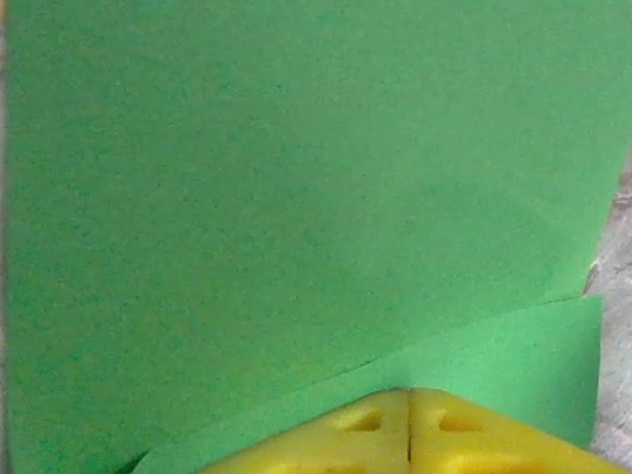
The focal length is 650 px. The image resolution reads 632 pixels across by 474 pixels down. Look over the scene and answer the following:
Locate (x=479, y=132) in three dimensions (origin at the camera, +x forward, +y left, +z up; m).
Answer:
(0.084, -0.022, 0.014)

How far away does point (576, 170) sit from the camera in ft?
0.35

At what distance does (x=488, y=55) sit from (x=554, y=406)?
0.07 metres

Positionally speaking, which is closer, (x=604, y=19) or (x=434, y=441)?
(x=434, y=441)

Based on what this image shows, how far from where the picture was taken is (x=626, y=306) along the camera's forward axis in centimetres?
16.0

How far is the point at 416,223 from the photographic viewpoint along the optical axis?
0.08 meters

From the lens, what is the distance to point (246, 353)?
0.232 feet

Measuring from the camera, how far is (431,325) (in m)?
0.09

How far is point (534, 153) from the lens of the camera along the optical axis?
0.316ft

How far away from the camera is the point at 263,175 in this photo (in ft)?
0.21

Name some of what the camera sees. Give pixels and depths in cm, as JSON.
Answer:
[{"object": "green paper", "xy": [321, 82], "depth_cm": 6.3}]

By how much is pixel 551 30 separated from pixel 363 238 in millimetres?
41

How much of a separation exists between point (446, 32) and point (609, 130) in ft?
0.18

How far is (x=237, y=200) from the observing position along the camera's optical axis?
0.204ft

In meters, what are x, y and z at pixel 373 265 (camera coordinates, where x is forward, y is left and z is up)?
(0.080, -0.007, -0.003)

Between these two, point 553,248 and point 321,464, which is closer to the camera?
point 321,464

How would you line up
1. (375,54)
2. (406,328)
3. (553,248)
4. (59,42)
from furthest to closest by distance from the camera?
(553,248) > (406,328) > (375,54) > (59,42)

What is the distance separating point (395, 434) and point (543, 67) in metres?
0.05
